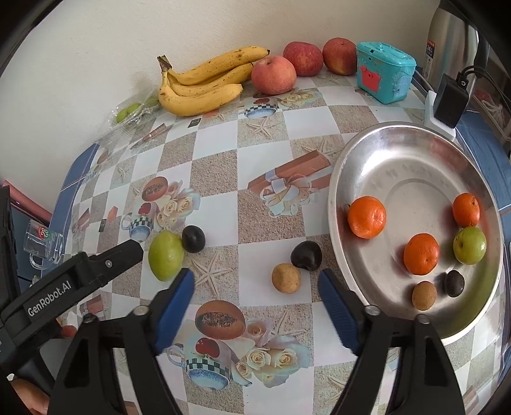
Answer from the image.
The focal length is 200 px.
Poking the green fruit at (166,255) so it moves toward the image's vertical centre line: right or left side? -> left
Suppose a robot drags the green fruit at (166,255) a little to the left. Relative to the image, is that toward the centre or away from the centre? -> away from the centre
